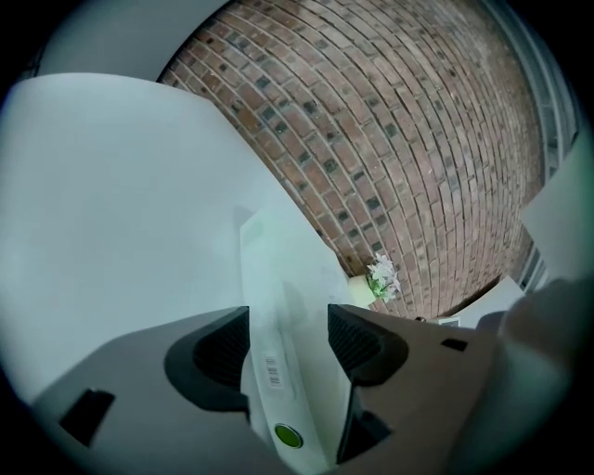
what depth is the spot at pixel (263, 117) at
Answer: about 369 mm
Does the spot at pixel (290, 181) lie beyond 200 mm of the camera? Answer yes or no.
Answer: yes
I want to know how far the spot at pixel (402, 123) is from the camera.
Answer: about 309 mm
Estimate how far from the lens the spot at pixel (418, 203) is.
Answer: about 423 mm
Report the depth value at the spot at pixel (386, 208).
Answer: about 457 mm
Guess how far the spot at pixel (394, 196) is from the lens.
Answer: about 430 mm
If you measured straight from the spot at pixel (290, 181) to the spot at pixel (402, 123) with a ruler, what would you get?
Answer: about 431 mm
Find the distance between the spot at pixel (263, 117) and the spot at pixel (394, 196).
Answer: about 526 mm
